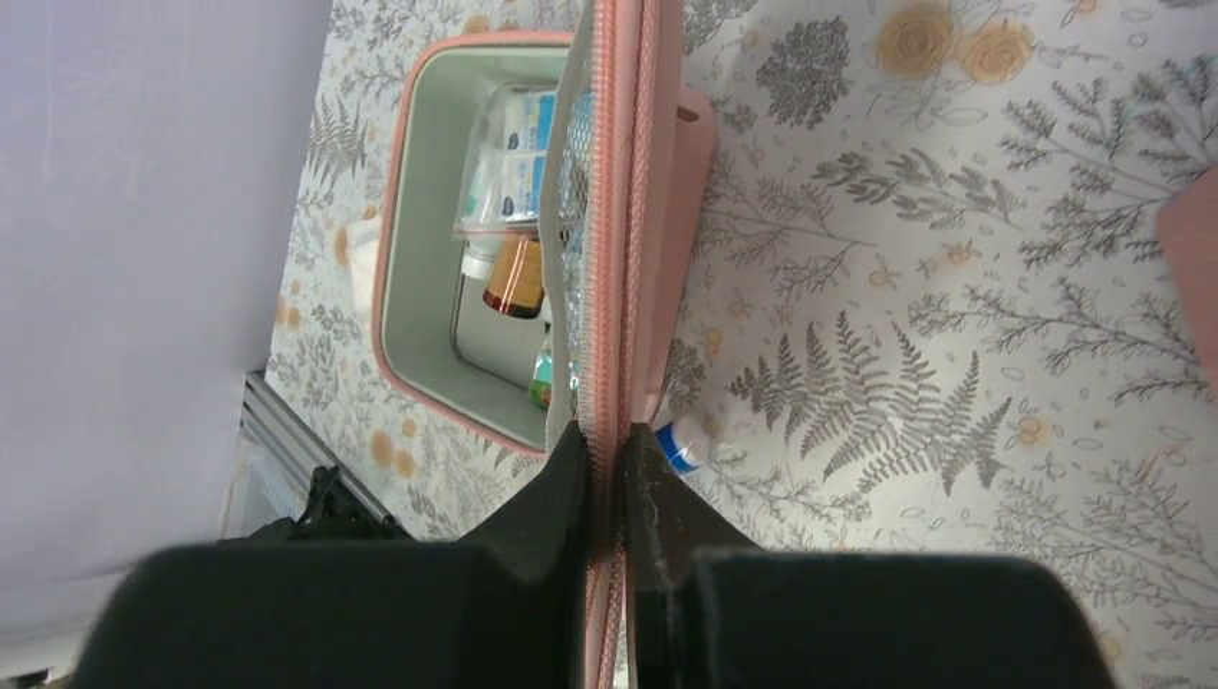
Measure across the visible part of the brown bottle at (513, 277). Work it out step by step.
Real size ≈ 5.8 cm
Edges: (513, 237), (513, 316)
Size in pixels = 316 − 237 = 79 px
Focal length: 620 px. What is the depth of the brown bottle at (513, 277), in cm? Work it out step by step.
Depth = focal length × real size ÷ size in pixels = 620 × 5.8 ÷ 79 = 45.5 cm
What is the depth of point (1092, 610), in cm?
29.8
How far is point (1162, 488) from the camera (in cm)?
28.0
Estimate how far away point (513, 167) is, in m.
0.435
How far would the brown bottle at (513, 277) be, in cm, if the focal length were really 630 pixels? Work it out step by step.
Depth = focal length × real size ÷ size in pixels = 630 × 5.8 ÷ 79 = 46.3 cm
